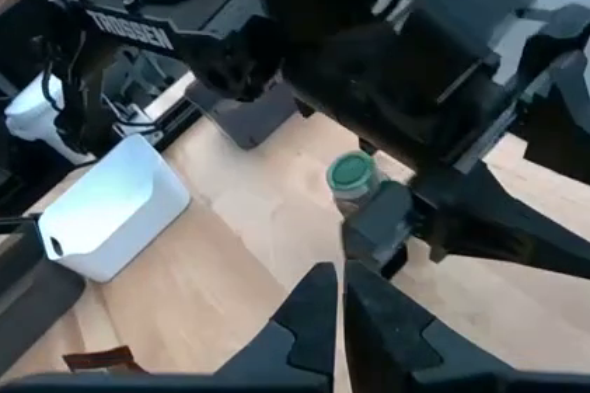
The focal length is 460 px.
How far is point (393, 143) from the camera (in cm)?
23.6
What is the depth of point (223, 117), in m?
0.616
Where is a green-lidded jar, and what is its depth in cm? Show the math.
Location: (355, 177)
Opposite edges: (332, 194), (375, 165)
Size in the image = sqrt((375 - 332)^2 + (194 - 165)^2) = 52 px
True size: about 4.3 cm
Depth = focal length * true size / size in the image = 460 * 4.3 / 52 = 38.0 cm
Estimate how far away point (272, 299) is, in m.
0.479
